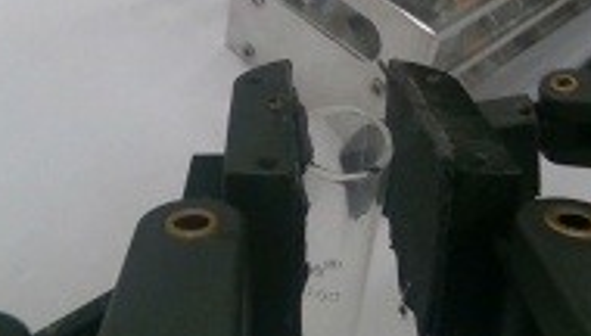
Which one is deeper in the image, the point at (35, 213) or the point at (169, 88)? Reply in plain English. The point at (169, 88).
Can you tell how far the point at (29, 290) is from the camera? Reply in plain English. Depth: 0.222 metres.
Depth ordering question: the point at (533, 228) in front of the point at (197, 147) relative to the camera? Yes
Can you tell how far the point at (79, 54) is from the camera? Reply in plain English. Approximately 0.301 metres.
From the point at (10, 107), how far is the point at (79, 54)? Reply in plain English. Estimated: 0.043 metres.
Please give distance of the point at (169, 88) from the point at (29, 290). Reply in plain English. Estimated: 0.110 metres.
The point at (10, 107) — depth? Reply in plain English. It's roughly 0.272 metres from the lens.
